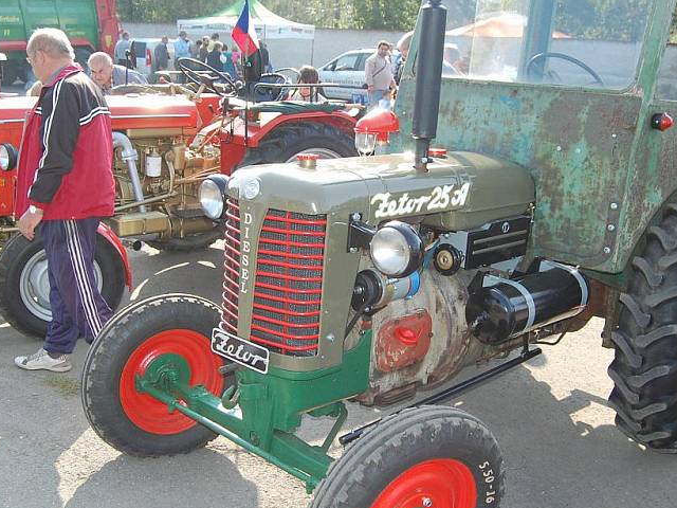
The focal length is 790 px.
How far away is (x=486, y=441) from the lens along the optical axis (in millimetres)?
2637

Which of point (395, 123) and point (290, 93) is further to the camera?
point (290, 93)

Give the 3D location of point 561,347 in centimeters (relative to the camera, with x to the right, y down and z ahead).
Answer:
(142, 60, 501)

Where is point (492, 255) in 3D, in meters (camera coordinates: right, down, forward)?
(0.64, 0.01, 3.26)

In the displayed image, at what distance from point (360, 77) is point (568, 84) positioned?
15.2 metres

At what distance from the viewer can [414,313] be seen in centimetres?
303

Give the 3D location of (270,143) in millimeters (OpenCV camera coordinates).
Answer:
(-560, -908, 6462)

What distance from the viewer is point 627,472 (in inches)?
140

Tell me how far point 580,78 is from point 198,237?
12.9 ft

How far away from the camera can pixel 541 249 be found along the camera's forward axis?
346 centimetres

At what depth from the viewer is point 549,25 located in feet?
11.7

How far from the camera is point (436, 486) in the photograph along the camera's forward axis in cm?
262

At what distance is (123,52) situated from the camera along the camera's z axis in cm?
1952

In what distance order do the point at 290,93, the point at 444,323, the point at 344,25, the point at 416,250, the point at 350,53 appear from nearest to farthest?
the point at 416,250 < the point at 444,323 < the point at 290,93 < the point at 350,53 < the point at 344,25

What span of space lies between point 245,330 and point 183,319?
0.73 metres

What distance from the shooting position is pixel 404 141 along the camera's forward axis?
12.6 ft

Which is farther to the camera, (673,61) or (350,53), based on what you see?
(350,53)

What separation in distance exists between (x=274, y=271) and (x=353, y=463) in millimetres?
693

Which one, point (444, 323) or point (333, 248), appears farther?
point (444, 323)

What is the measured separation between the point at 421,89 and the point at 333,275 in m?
0.71

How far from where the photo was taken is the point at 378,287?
107 inches

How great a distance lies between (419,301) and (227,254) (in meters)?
0.76

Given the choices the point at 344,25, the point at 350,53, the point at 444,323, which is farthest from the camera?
the point at 344,25
